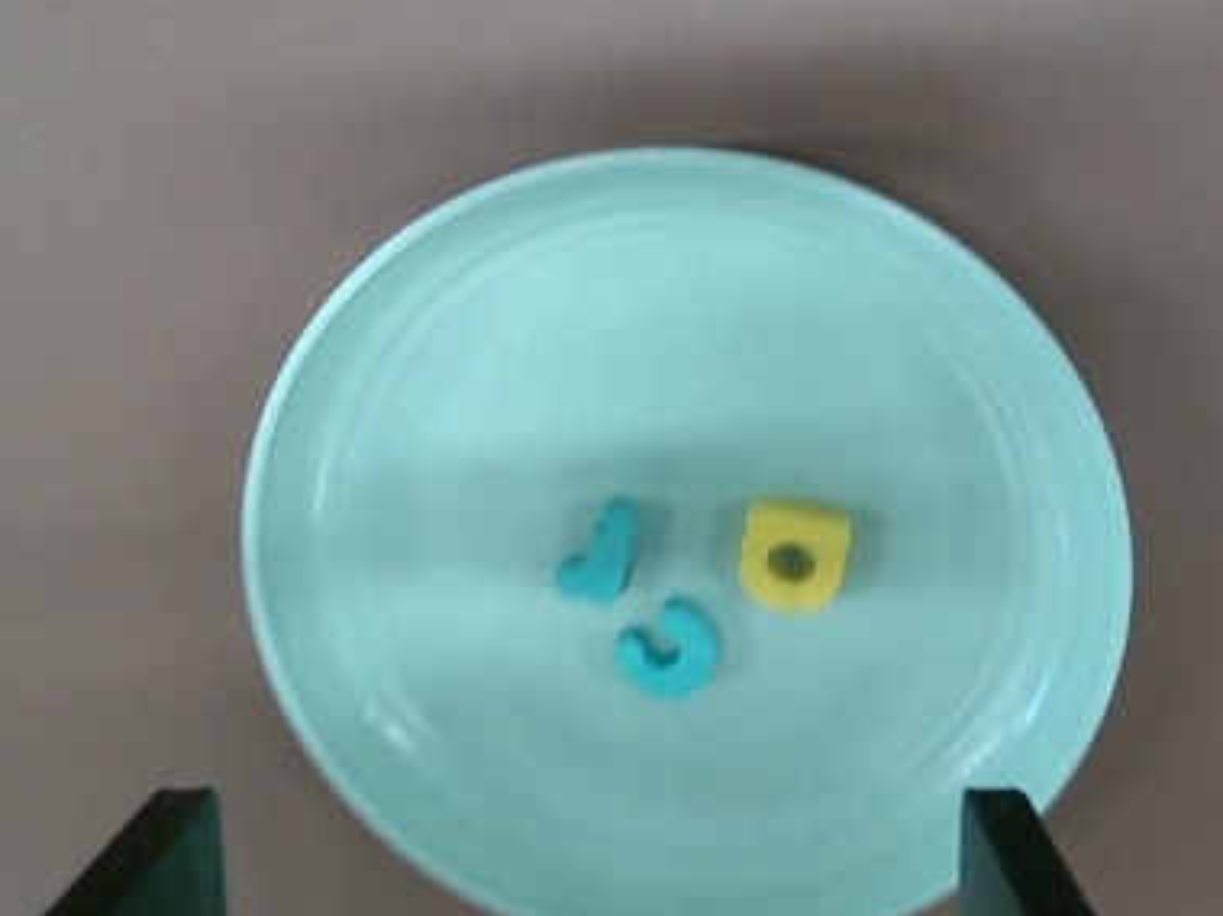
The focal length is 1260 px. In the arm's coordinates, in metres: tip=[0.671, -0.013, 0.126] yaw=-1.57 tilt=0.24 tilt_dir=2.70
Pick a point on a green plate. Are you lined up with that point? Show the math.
Green plate: pixel (411, 488)
Where the gripper would land: (689, 439)
Error right in the image: about -0.065 m
Error up in the image: about -0.012 m
Image right, in the arm's axes = (cos(yaw), sin(yaw)) = (cos(-1.57), sin(-1.57)) = (0.001, -1.000)
Image up, in the arm's axes = (-sin(yaw), cos(yaw)) = (1.000, 0.001)
Move = error right * image right + error up * image up = -0.065 * (0.001, -1.000) + (-0.012) * (1.000, 0.001) = (-0.012, 0.065) m
Target = tip + move = (0.671, -0.013) + (-0.012, 0.065) = (0.659, 0.052) m
Distance to move = sqrt((-0.012)^2 + 0.065^2) = 0.066 m
Lined up (within 0.02 m)? 0.066 >= 0.02, so no
